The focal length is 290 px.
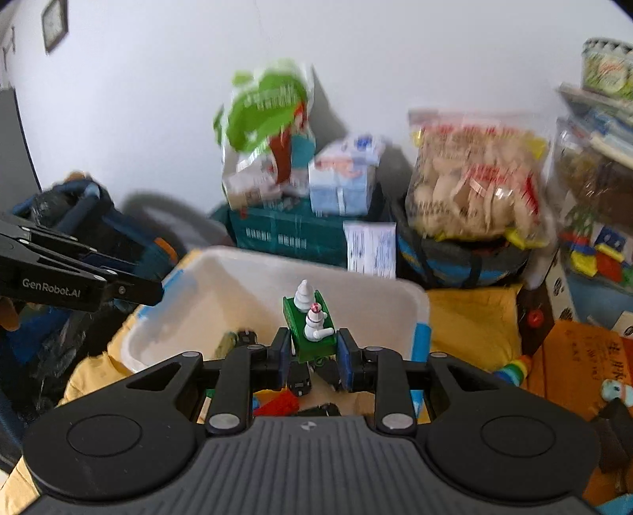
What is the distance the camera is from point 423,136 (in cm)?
47.2

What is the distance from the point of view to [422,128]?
0.496 m

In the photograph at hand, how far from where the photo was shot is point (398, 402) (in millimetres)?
64

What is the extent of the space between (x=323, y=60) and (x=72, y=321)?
2.979 ft

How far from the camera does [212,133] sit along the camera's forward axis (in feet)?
2.311

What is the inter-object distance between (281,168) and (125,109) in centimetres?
70.5

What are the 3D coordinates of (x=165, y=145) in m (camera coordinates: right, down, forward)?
(-0.459, -0.378, 0.783)

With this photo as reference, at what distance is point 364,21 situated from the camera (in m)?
0.409

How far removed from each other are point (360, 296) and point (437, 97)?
420mm

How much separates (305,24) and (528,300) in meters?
0.695

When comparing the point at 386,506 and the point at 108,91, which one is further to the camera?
the point at 108,91

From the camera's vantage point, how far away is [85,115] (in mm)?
814

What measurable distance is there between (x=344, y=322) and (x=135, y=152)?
0.953 meters

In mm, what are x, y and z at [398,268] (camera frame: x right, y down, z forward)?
(140, 3, 474)

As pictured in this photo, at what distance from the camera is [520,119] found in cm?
40.1

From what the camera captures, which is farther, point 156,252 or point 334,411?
point 156,252

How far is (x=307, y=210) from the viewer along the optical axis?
0.533 meters

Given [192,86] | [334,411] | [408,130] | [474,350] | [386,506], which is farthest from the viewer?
[192,86]

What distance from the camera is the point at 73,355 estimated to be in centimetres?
53.8

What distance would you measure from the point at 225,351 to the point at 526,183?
0.486 metres

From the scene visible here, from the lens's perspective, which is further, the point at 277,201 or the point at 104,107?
the point at 104,107

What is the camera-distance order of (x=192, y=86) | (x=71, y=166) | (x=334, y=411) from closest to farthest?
(x=334, y=411) → (x=192, y=86) → (x=71, y=166)

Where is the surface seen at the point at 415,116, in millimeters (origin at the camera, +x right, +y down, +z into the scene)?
(197, -288, 491)
